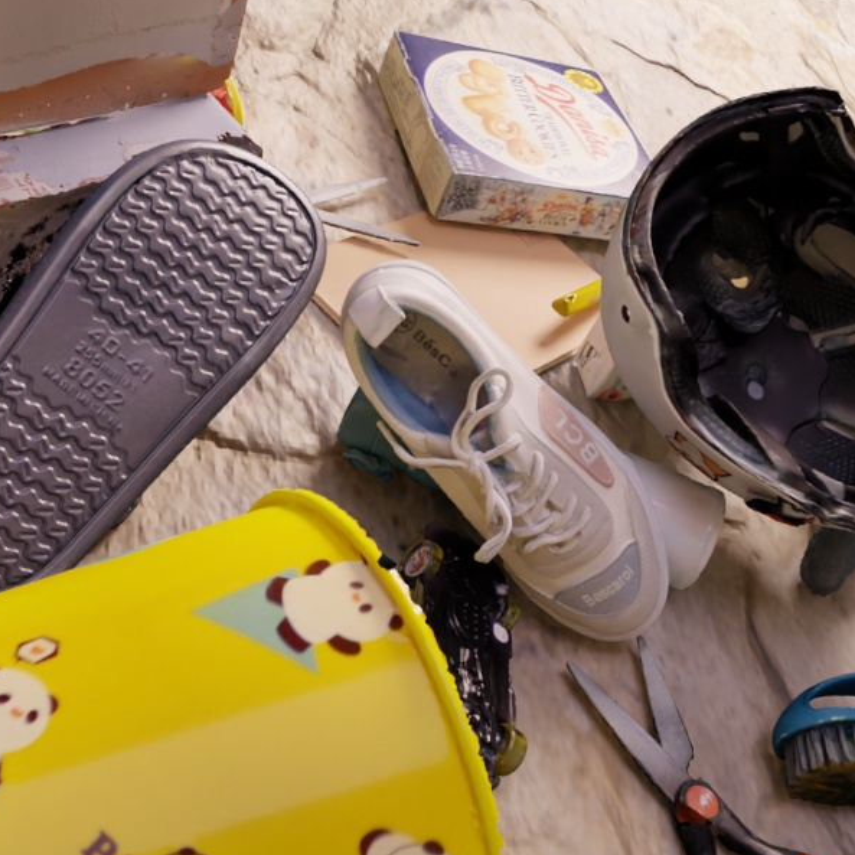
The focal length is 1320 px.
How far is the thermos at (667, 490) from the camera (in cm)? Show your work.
Opposite edges: (347, 404), (714, 544)
Real size across the line of sight ≈ 22.4 cm
Size in pixels = √((714 − 347)² + (544 − 404)²) = 393 px
Distance = focal length × real size / size in pixels = 1320 × 22.4 / 393 = 75.2 cm
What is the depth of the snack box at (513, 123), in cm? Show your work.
Opposite edges: (385, 105), (649, 159)
Real size across the line of sight ≈ 19.9 cm
Size in pixels = √((649 − 385)² + (159 − 105)²) = 269 px
Distance = focal length × real size / size in pixels = 1320 × 19.9 / 269 = 97.7 cm
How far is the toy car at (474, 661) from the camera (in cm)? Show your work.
Opposite edges: (425, 530), (524, 758)
Real size across the line of sight ≈ 12.4 cm
Size in pixels = √((524 − 425)² + (758 − 530)²) = 249 px
Distance = focal length × real size / size in pixels = 1320 × 12.4 / 249 = 65.7 cm
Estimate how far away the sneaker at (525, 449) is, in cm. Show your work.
Opposite edges: (345, 296), (660, 613)
Real size across the line of sight ≈ 22.7 cm
Size in pixels = √((660 − 345)² + (613 − 296)²) = 447 px
Distance = focal length × real size / size in pixels = 1320 × 22.7 / 447 = 67.0 cm
